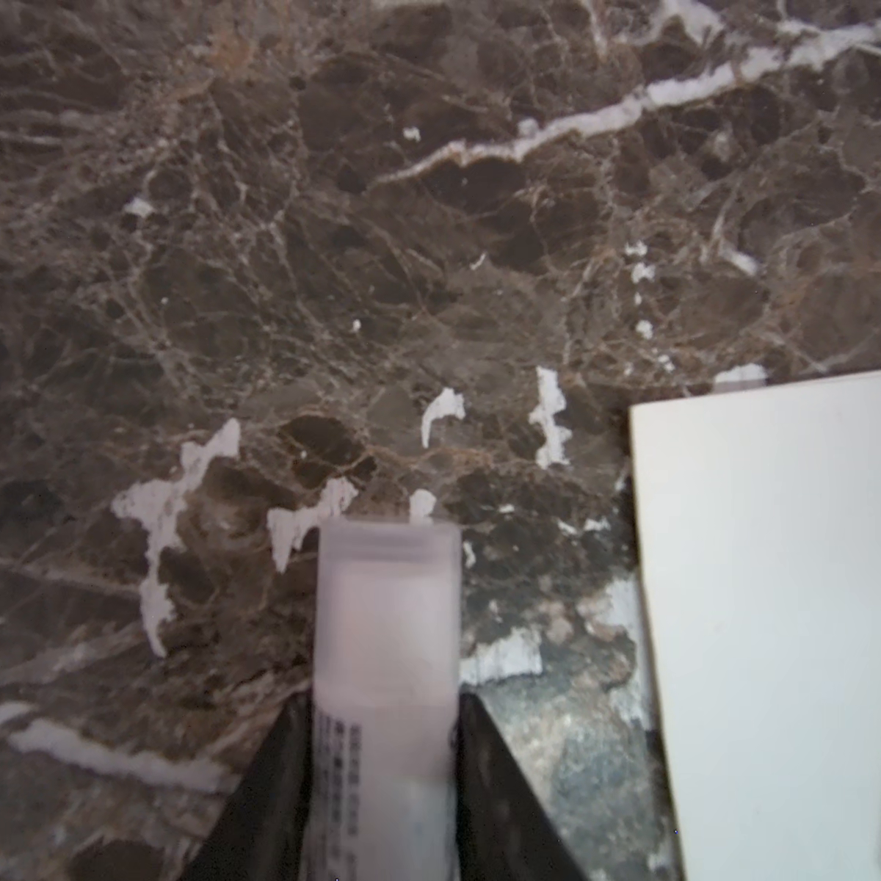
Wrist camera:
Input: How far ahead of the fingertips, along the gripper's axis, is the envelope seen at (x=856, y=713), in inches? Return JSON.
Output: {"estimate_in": 0.6}
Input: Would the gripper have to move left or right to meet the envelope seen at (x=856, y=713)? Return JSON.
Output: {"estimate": "right"}
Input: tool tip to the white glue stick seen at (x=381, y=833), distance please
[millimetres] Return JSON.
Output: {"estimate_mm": 19}
